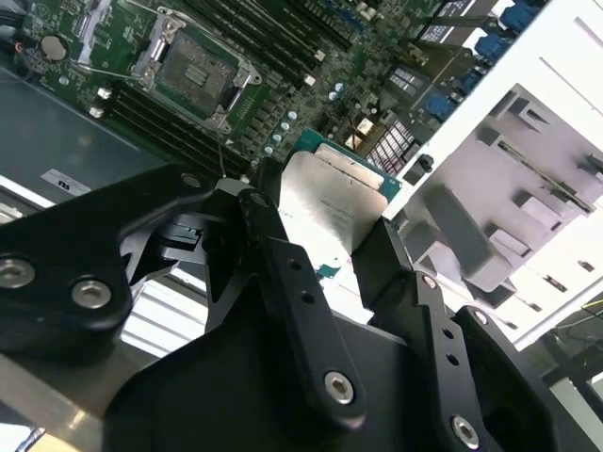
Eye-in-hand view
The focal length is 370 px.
- What is the Euclidean distance between pixel (190, 132) and pixel (18, 131)? [cm] Return JSON.
- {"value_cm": 13.7}
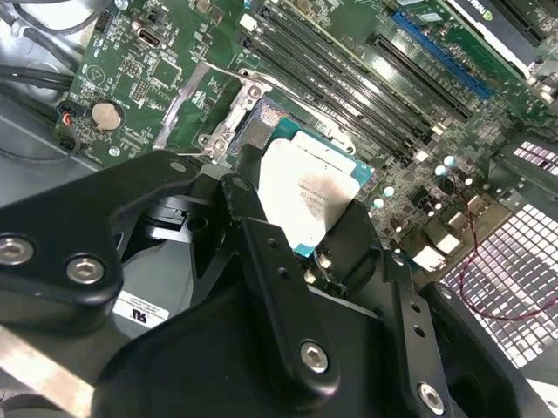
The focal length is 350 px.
- What is the Euclidean distance between pixel (383, 108) and pixel (498, 70)? [cm] Return JSON.
- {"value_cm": 7.6}
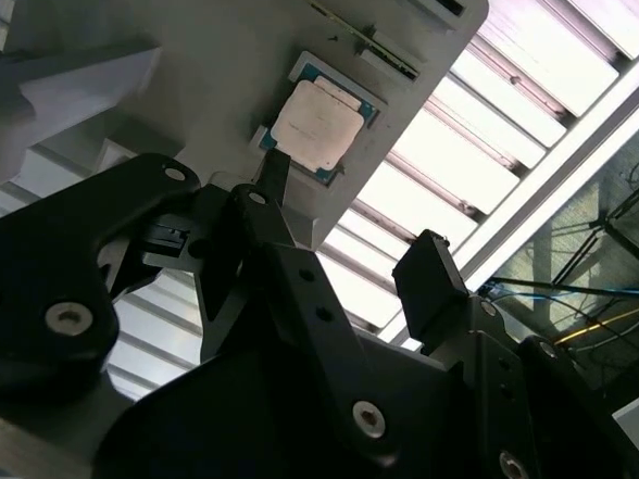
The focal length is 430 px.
- What is the Euclidean distance between pixel (290, 193) and pixel (199, 417)? [cm] Return JSON.
- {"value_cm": 22.1}
